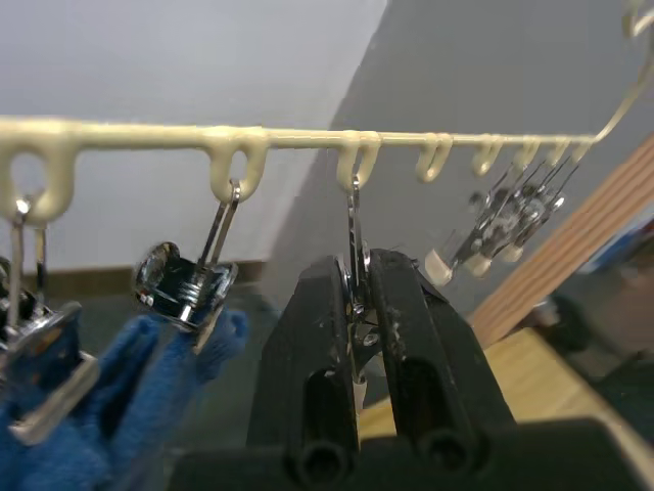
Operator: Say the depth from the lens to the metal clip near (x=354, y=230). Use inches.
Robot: 4.3 in
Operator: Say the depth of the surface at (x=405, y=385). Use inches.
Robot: 2.5 in
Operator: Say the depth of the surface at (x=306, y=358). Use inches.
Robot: 2.7 in
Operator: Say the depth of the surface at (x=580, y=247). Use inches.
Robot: 16.9 in
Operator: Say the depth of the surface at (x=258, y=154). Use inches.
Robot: 4.1 in
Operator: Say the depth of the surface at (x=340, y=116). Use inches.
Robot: 39.7 in
